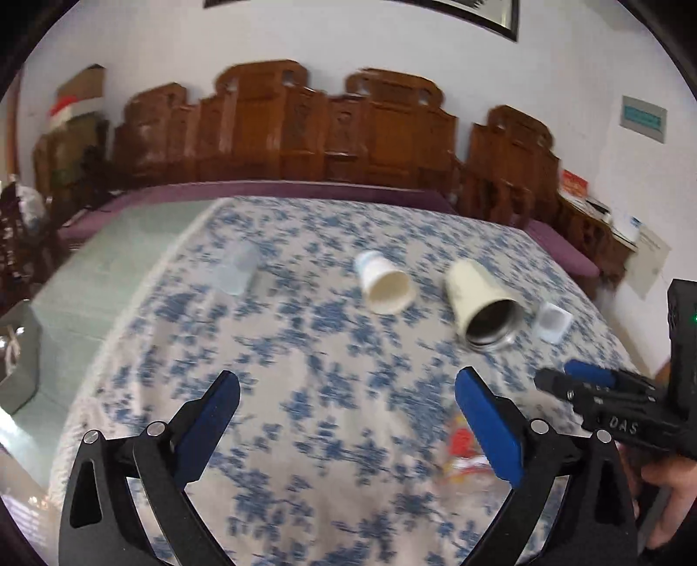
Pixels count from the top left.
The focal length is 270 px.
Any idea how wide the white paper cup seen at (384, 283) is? 6.3 cm
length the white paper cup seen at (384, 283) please 9.9 cm
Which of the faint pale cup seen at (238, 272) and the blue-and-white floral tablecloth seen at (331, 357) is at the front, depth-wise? The blue-and-white floral tablecloth
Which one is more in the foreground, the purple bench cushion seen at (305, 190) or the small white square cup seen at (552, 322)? The small white square cup
